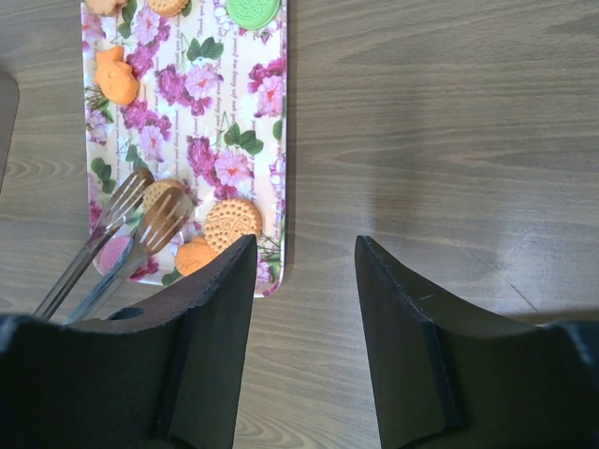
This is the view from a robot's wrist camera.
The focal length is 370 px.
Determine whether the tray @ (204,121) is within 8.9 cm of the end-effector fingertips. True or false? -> False.
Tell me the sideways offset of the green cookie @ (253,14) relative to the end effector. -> Left: 3.8 cm.
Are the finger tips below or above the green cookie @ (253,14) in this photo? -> Below.
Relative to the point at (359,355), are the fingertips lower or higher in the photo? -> Higher.
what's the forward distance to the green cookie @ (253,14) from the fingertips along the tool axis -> 22.7 cm.
